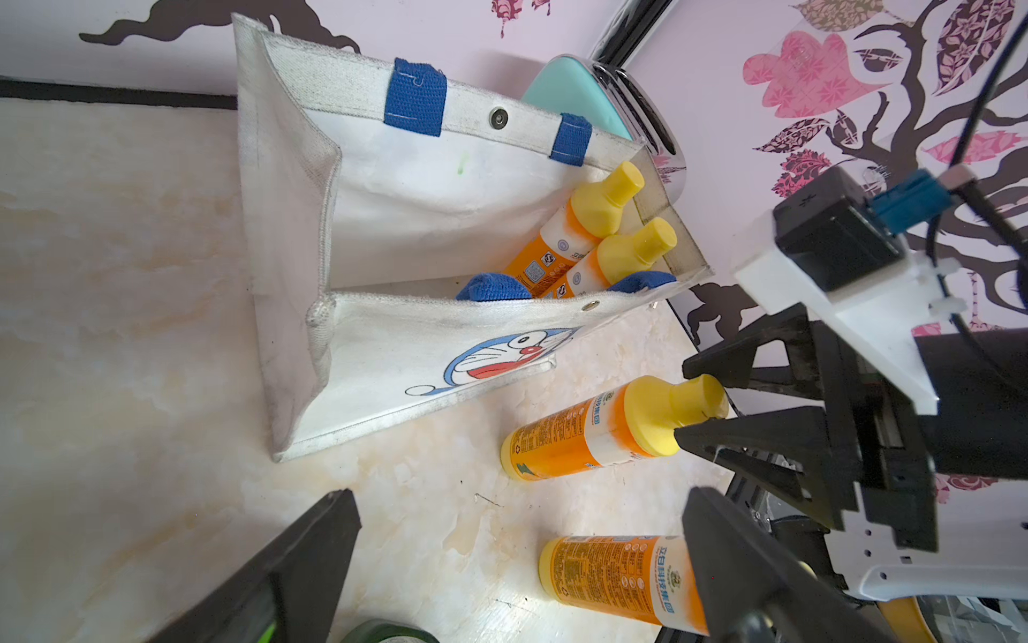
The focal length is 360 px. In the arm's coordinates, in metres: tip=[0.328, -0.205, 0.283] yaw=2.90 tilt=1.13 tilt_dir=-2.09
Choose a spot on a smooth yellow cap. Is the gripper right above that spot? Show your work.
Smooth yellow cap: at (597, 199)
Spot straight below the gripper: (347, 546)
Gap right in the picture ~ 0.117 m
Gap up in the picture ~ 0.242 m
Picture right, in the arm's axes = (cos(yaw), sin(yaw)) = (cos(2.90), sin(2.90)) = (-0.971, 0.239)
Picture up, in the arm's axes = (-sin(yaw), cos(yaw)) = (-0.239, -0.971)
Move = gap right * picture right + gap up * picture up = 0.117 * (-0.971, 0.239) + 0.242 * (-0.239, -0.971) = (-0.171, -0.207) m
New position = tip + move = (0.328, -0.205) + (-0.171, -0.207) = (0.157, -0.412) m
Length of the move = sqrt((-0.171)**2 + (-0.207)**2) = 0.268 m
Lined up (within 0.02 m)? 0.268 >= 0.02, so no
